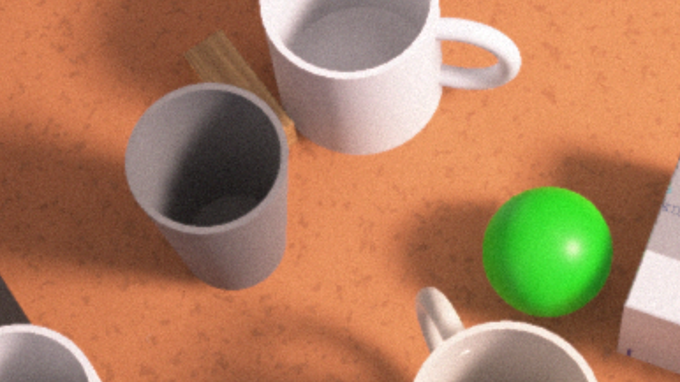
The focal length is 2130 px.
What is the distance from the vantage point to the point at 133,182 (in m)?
0.879

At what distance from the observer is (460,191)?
0.971 meters

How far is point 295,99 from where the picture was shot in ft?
3.124

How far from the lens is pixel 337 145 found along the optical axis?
3.198 feet

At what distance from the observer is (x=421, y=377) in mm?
826

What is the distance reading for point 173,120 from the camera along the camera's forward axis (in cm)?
90.5

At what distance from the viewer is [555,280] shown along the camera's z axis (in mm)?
901

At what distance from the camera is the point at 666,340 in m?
0.898
